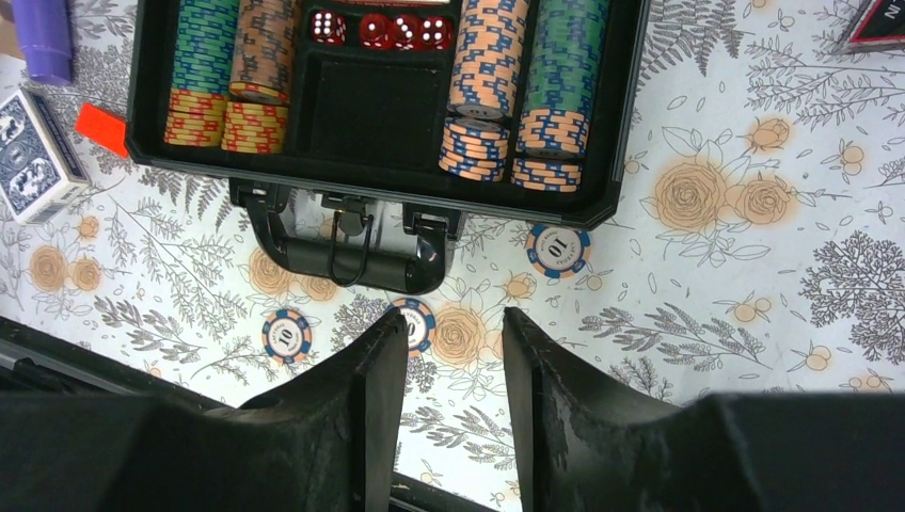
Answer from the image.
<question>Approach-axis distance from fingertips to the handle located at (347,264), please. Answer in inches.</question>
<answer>Roughly 4.5 inches ahead of the tips.</answer>
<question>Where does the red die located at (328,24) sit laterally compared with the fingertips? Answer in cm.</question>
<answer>About 8.4 centimeters left, I think.</answer>
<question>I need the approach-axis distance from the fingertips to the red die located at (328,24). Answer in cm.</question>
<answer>23.0 centimeters along the approach axis.</answer>
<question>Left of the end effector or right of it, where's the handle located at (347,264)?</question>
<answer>Left, as far as I can tell.</answer>
